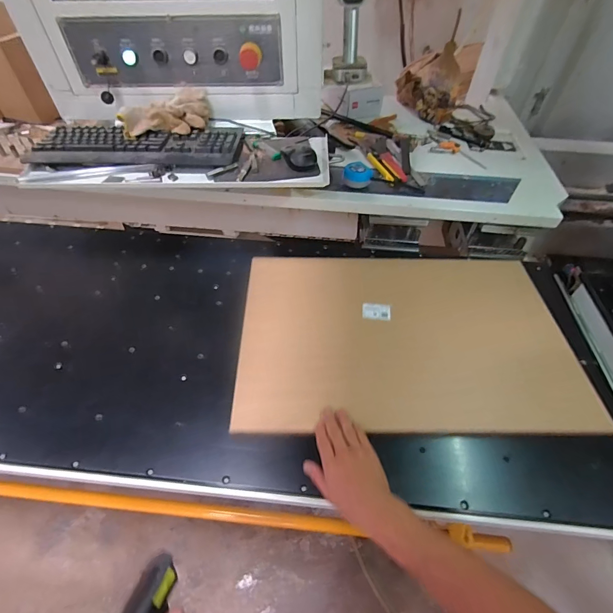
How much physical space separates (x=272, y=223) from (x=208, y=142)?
47.8 centimetres

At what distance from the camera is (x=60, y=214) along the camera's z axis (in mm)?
1301

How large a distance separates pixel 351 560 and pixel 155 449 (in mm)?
917

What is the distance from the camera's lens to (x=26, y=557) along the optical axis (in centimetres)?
116.8

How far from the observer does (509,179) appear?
0.87 m

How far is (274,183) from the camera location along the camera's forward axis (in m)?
0.71

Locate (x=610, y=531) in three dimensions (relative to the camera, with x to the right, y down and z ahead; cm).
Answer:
(46.7, 34.6, 53.6)

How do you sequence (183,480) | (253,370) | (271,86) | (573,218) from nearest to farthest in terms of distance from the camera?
(183,480)
(253,370)
(271,86)
(573,218)

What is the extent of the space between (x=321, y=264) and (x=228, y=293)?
0.23 meters

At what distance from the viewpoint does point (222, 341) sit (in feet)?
2.37

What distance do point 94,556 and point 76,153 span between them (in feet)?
4.20

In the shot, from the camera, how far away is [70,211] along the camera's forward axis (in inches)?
51.57

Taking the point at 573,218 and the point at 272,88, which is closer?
the point at 272,88

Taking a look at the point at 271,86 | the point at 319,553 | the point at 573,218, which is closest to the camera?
the point at 271,86

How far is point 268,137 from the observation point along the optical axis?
0.81 metres

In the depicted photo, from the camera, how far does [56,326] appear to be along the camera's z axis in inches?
28.69

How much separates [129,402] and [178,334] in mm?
162

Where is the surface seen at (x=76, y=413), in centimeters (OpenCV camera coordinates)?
(-40.4, 18.8, 61.4)

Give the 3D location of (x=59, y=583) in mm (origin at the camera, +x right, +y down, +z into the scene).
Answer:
(-812, 912, 1151)

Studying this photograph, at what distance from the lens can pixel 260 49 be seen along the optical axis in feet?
2.35

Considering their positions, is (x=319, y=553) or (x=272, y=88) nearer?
(x=272, y=88)

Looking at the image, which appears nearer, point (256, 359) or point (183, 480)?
point (183, 480)

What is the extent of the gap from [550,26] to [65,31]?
1.47 m
